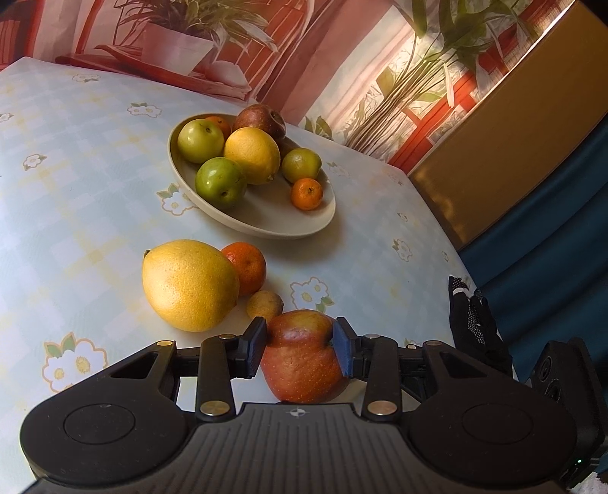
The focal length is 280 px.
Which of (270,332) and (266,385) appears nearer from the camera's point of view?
(270,332)

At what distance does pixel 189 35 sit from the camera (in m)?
0.368

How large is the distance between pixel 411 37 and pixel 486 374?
0.656 metres

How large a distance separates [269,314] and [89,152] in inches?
9.10

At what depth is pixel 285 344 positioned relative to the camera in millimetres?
152

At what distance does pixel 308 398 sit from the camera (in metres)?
0.147

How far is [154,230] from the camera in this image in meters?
0.209

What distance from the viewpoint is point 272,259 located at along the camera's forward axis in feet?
0.853

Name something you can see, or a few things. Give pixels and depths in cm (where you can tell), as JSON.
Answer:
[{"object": "beige bowl", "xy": [266, 224]}, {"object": "red apple", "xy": [300, 364], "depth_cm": 14.8}, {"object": "mandarin", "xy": [246, 268], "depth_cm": 20.0}, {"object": "large yellow citrus", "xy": [189, 284], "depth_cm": 14.5}, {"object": "small yellowish fruit", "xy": [264, 304], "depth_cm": 19.7}]

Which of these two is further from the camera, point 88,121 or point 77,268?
point 88,121

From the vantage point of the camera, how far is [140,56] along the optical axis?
375mm

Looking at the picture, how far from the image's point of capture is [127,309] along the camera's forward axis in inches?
6.40

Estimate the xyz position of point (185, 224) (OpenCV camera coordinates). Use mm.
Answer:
(-96, -27, 228)

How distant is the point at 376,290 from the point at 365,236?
0.084 m

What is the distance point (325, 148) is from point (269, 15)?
282 millimetres

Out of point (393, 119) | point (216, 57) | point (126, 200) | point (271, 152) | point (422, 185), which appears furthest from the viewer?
point (422, 185)

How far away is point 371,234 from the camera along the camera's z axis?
0.381 metres

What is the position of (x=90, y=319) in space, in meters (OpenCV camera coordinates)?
(-0.133, 0.041, 0.144)
